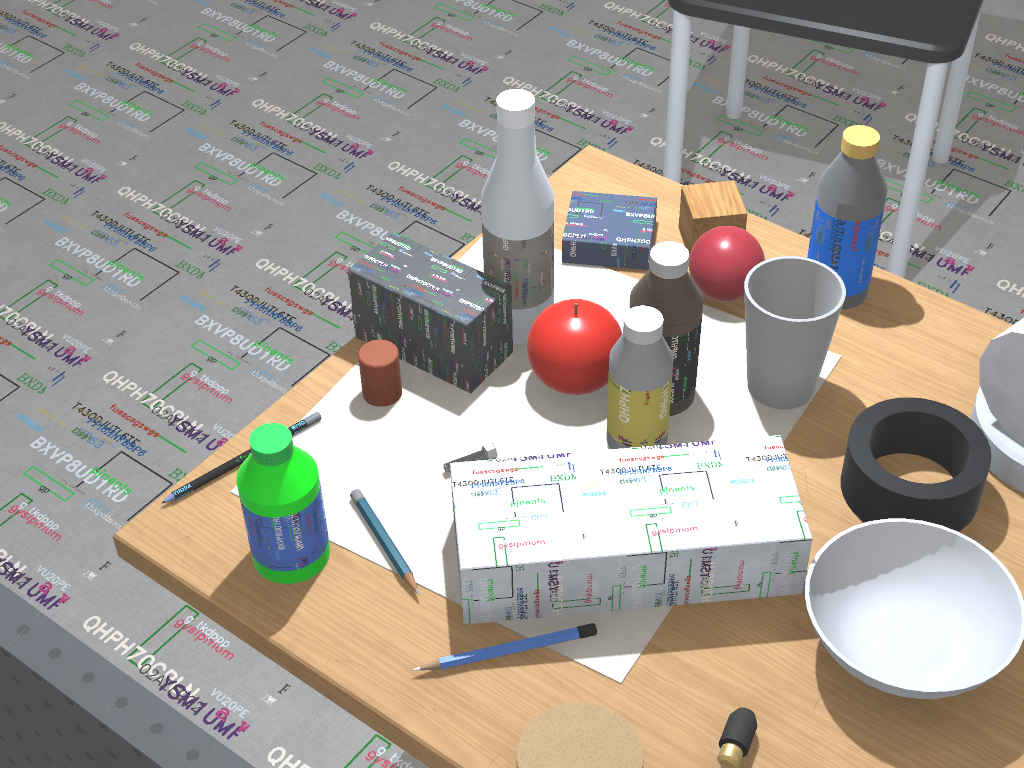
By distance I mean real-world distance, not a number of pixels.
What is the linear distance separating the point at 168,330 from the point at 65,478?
0.33m

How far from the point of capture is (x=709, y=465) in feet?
3.79

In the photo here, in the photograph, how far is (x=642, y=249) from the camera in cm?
140.2

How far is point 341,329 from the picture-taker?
2463 mm

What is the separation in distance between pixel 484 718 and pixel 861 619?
0.28 meters

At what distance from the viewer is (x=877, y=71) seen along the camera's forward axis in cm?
296.0

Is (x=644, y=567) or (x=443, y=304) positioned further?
(x=443, y=304)

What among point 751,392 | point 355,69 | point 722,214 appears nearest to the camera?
point 751,392

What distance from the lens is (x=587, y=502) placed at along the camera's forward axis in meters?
1.13

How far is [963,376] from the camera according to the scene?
131.4 cm

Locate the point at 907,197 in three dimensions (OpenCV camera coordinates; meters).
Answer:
(0.601, -0.283, 2.365)

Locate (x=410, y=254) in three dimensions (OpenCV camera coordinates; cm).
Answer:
(-8.6, -11.0, 131.8)

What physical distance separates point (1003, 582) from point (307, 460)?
503mm

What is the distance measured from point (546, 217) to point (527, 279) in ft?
0.20

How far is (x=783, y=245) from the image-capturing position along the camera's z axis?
1442 millimetres

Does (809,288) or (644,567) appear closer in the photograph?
(644,567)

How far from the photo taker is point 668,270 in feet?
3.91
